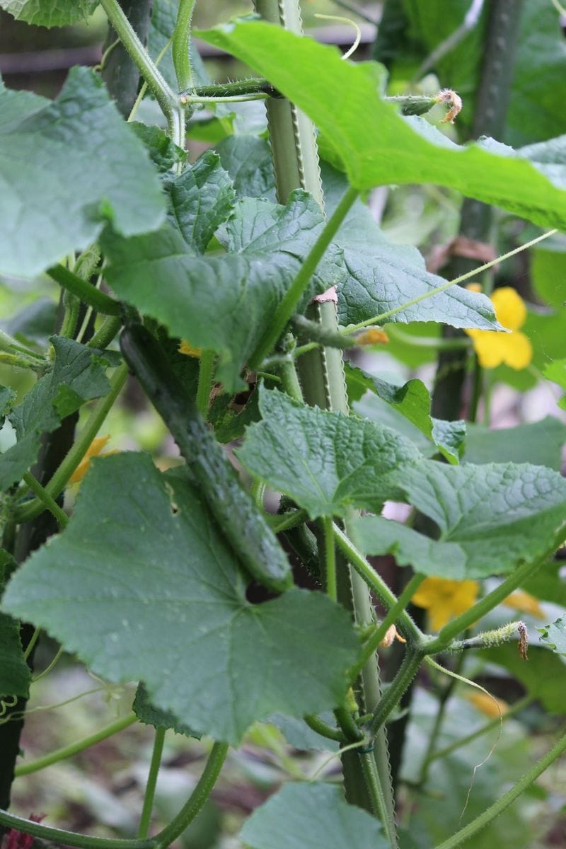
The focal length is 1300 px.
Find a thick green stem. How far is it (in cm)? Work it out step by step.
Position in the image: (301, 279)
Edge pixels: (254, 366), (354, 189)
Size in pixels = sqrt((354 - 254)**2 + (366 - 189)**2) = 203 px
Actual size ~ 12.6 cm
Distance = focal length * actual size / size in pixels = 1300 * 12.6 / 203 = 80.7 cm
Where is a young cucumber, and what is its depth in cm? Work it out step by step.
Position in the image: (206, 460)
Edge pixels: (127, 325), (283, 590)
Size in pixels = sqrt((283 - 127)**2 + (590 - 325)**2) = 308 px
Actual size ~ 19.3 cm
Distance = focal length * actual size / size in pixels = 1300 * 19.3 / 308 = 81.5 cm
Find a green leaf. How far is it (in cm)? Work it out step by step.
Position in the image: (222, 281)
Edge pixels: (119, 296), (336, 249)
Size in pixels = sqrt((336 - 119)**2 + (296 - 249)**2) = 222 px
Actual size ~ 13.4 cm
Distance = focal length * actual size / size in pixels = 1300 * 13.4 / 222 = 78.5 cm
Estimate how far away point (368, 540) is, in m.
0.744
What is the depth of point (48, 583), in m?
0.736
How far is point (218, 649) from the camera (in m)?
0.734
